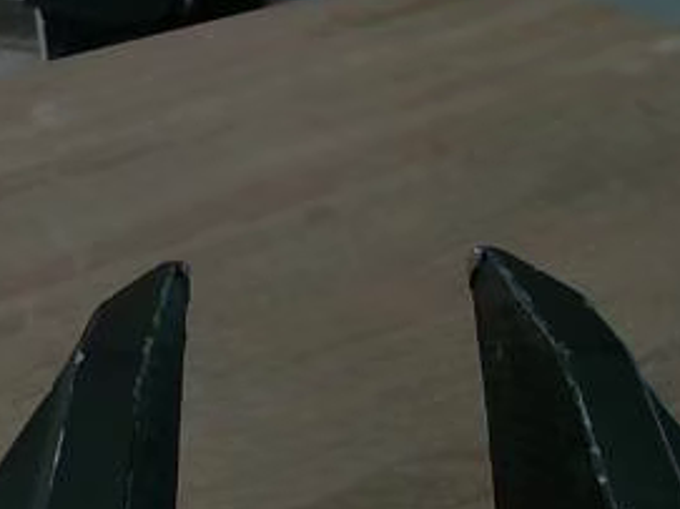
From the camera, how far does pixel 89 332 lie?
0.097m

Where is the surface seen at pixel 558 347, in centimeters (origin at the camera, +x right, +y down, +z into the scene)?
(1.8, 0.8, 9.0)

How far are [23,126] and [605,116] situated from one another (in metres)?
0.296

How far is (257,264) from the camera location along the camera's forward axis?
417 mm

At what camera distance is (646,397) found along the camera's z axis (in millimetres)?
85

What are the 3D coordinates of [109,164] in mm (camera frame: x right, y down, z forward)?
(-110, -43, 486)

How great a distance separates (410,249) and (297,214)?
54mm

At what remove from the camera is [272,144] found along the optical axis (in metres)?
0.501

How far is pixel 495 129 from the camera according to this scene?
0.512 metres

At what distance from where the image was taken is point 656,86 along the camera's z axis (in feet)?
1.805

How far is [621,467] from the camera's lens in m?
0.079

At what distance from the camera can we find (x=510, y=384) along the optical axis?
0.098m

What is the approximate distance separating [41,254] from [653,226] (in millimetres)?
254

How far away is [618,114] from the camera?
52.6 cm

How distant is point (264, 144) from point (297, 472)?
0.708ft

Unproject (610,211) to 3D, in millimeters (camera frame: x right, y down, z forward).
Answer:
(114, -19, 448)
